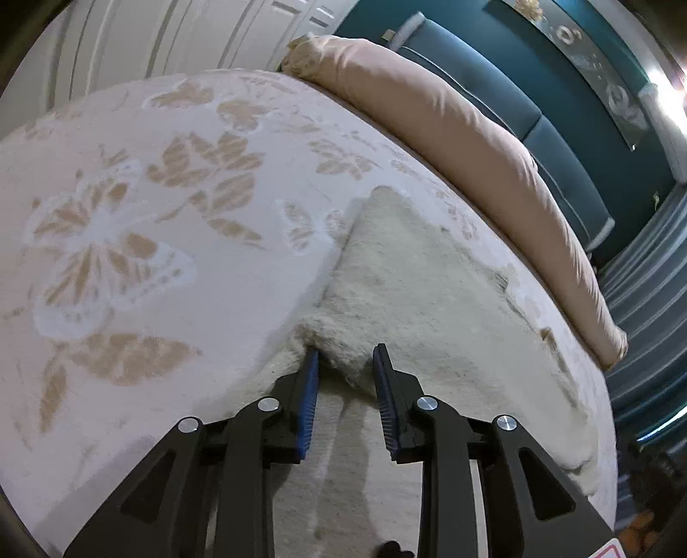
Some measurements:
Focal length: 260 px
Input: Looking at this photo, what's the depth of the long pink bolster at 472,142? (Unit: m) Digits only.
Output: 0.491
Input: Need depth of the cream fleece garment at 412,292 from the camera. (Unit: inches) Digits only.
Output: 7.2
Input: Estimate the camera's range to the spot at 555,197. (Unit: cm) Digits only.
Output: 121.9
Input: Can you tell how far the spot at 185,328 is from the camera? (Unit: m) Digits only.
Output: 0.097
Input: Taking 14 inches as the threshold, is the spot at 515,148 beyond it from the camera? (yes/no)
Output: Yes.
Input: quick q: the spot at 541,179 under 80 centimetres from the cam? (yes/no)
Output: Yes.
